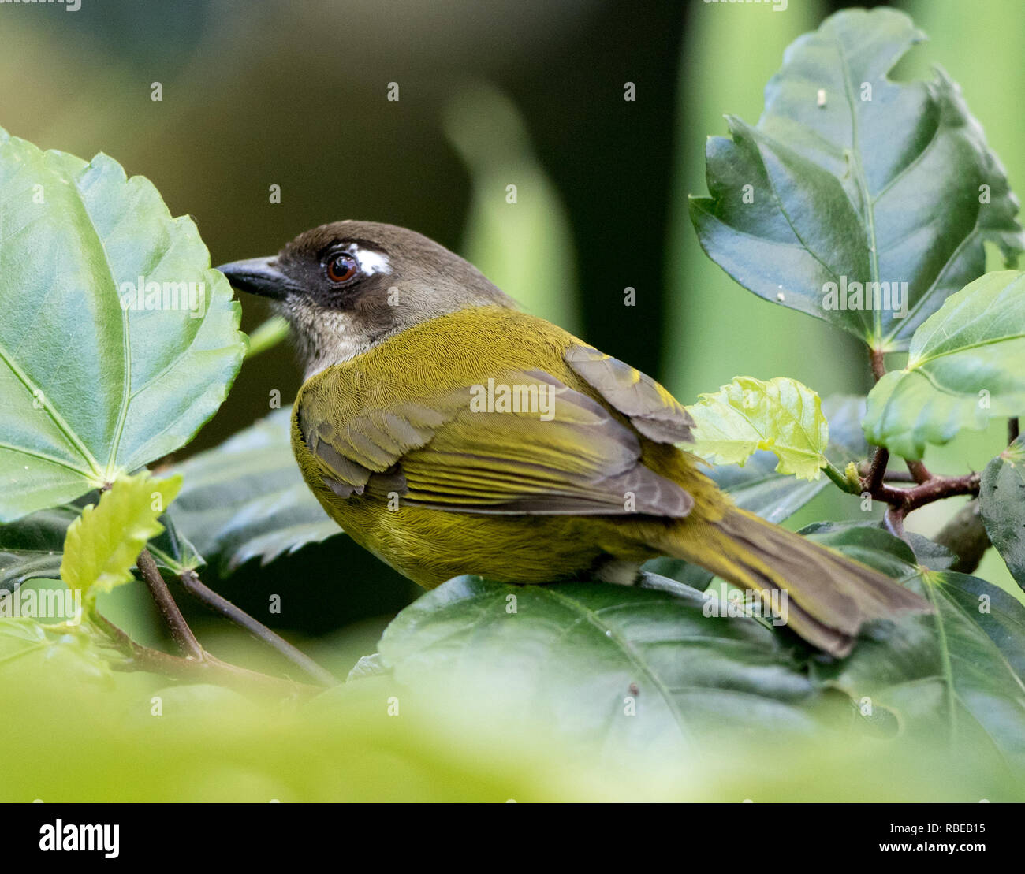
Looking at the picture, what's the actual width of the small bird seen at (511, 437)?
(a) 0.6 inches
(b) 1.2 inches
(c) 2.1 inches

(c)

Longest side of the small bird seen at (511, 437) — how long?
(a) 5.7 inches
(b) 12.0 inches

(a)

